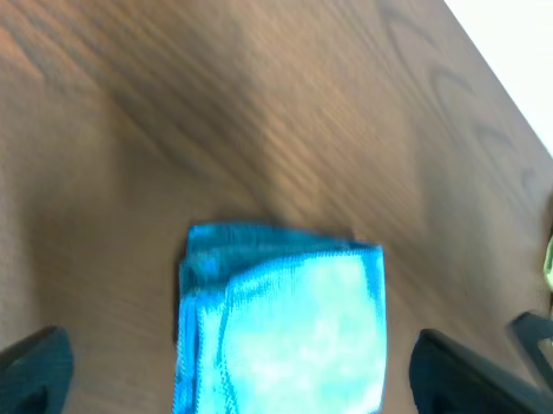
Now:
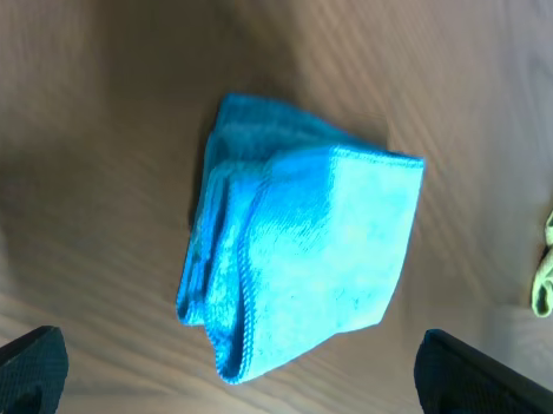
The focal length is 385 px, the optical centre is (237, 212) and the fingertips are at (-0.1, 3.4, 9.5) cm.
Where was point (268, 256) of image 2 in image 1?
[247, 365]
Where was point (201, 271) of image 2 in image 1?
[188, 388]
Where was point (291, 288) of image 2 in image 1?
[276, 391]
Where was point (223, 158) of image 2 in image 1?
[191, 285]
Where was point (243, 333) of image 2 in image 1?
out of view
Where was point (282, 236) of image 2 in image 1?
[257, 345]
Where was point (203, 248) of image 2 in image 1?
[186, 368]
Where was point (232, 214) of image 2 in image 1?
[205, 335]
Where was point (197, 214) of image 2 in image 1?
[178, 335]
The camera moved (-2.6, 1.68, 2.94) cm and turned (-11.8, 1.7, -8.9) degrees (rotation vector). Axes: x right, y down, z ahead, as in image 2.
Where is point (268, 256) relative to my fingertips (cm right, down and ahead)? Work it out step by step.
Match in image 1: (247, 365)
Lens distortion: small
Without the rotation = (247, 365) rotated by (11.8, -1.7, 8.9) degrees = (219, 278)
Disparity in x = 219 - 268 = -49 px
Pixels from centre = 219 - 237 = -18 px
Depth = (focal length * move right - pixels from centre * move ahead) / disparity = (385 * (-2.6) - (-18) * 2.94) / (-49) = (-1001 - (-52.92)) / (-49) = -948.08 / (-49) = 19.3 cm
Right of the camera = (x - centre x) * depth / focal length = (268 - 237) * 19.3 / 385 = 1.6 cm
Down from the camera = (y - centre y) * depth / focal length = (256 - 212) * 19.3 / 385 = 2.2 cm
From the fingertips = (right, down, depth) - fingertips = (1.6, 2.2, 19.3) - (-0.1, 3.4, 9.5) = (1.7, -1.2, 9.8) cm
Between the fingers? no
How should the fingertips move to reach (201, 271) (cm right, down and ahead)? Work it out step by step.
Match in image 1: (188, 388)
Lens distortion: small
Without the rotation = (188, 388) rotated by (11.8, -1.7, 8.9) degrees = (161, 290)
Disparity in x = 161 - 201 = -40 px
Pixels from centre = 161 - 237 = -76 px
Depth = (focal length * move right - pixels from centre * move ahead) / disparity = (385 * (-2.6) - (-76) * 2.94) / (-40) = (-1001 - (-223.44)) / (-40) = -777.56 / (-40) = 19.4 cm
Right of the camera = (x - centre x) * depth / focal length = (201 - 237) * 19.4 / 385 = -1.8 cm
Down from the camera = (y - centre y) * depth / focal length = (271 - 212) * 19.4 / 385 = 3.0 cm
From the fingertips = (right, down, depth) - fingertips = (-1.8, 3.0, 19.4) - (-0.1, 3.4, 9.5) = (-1.7, -0.4, 9.9) cm
Between the fingers? no
